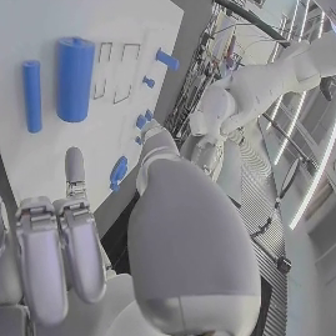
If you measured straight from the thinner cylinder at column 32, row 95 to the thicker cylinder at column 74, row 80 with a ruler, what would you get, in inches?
Best guess: 1.4 inches.
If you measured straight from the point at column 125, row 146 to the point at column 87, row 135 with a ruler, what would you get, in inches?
Best guess: 6.5 inches.
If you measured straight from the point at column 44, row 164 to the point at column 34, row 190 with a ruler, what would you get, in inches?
Best guess: 1.2 inches.
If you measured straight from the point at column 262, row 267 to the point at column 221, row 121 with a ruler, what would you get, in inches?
Best guess: 57.1 inches.
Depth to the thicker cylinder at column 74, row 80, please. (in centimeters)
11.7 centimeters, roughly.
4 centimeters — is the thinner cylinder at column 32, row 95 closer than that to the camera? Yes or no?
No
